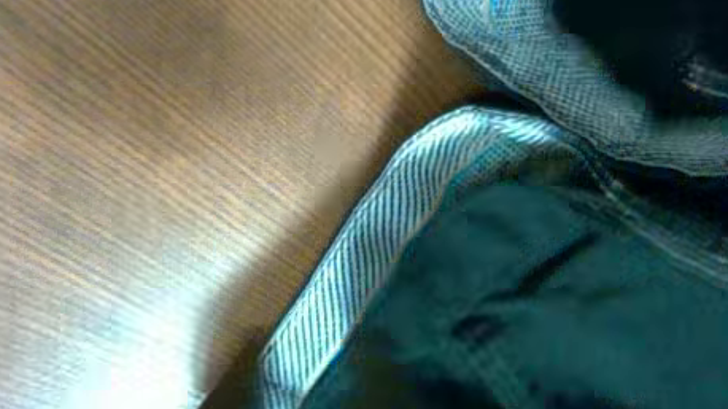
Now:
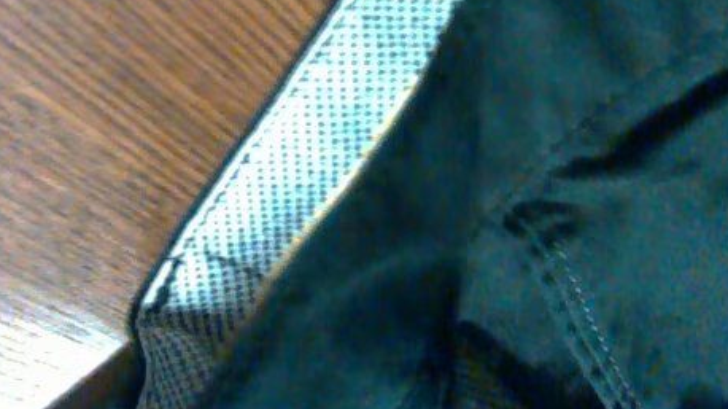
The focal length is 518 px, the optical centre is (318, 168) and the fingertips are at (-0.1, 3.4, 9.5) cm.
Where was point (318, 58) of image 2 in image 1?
[329, 264]
